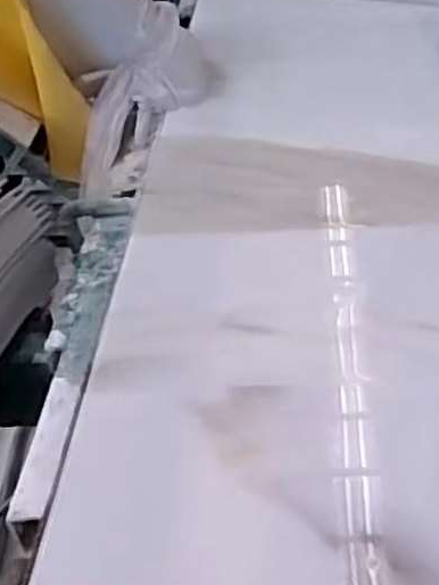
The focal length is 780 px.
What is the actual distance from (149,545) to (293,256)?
0.42 m

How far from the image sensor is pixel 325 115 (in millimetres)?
1352

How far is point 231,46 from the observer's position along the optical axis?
1532 millimetres

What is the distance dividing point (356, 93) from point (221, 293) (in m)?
0.61

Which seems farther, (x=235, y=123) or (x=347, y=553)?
(x=235, y=123)

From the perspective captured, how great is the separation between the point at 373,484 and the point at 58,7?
38.13 inches

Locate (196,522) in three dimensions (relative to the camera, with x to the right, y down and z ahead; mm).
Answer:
(-19, 207, 709)

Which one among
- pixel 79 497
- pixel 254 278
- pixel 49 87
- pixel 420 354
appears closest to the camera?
pixel 79 497

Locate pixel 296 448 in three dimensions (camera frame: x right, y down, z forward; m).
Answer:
(0.077, 0.155, 0.770)

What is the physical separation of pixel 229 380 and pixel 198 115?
66.3 centimetres

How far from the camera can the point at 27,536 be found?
76.5cm

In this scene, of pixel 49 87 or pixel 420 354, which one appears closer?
pixel 420 354

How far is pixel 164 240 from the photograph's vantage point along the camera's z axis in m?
1.06

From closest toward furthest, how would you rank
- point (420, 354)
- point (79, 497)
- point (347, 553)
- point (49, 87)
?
point (347, 553) → point (79, 497) → point (420, 354) → point (49, 87)

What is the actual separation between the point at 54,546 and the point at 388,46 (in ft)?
3.77

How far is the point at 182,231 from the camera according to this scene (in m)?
1.07

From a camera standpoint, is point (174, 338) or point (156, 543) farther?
point (174, 338)

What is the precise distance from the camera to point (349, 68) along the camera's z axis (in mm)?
1442

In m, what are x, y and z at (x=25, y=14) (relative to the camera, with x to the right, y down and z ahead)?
(-0.302, -0.441, 1.284)

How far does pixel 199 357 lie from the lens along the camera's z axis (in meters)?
0.88

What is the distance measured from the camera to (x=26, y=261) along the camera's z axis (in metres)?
1.17

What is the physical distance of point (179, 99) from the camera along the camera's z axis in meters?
1.37

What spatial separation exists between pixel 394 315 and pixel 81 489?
38.1cm
